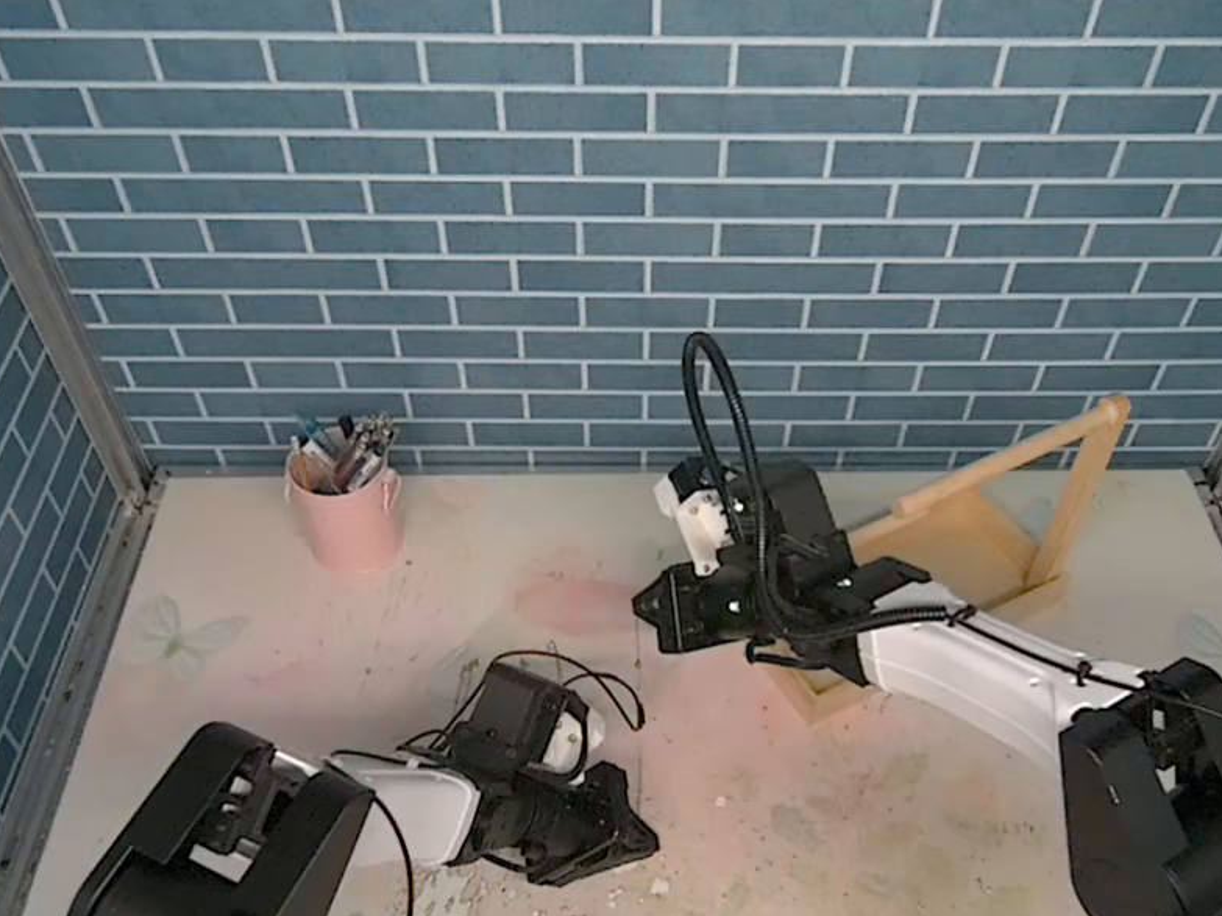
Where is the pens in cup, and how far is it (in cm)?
(351, 451), 102.3 cm
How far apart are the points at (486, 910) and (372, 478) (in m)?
0.407
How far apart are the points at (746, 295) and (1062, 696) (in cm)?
61.4
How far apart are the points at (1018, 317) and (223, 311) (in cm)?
77.2
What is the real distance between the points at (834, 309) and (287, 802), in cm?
74.9
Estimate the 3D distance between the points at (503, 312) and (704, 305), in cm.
19.5
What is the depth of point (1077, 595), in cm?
112.3
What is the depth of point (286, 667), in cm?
107.7
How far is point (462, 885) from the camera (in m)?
0.938
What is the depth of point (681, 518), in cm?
89.4
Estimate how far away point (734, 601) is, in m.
0.846
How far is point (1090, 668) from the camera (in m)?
0.600
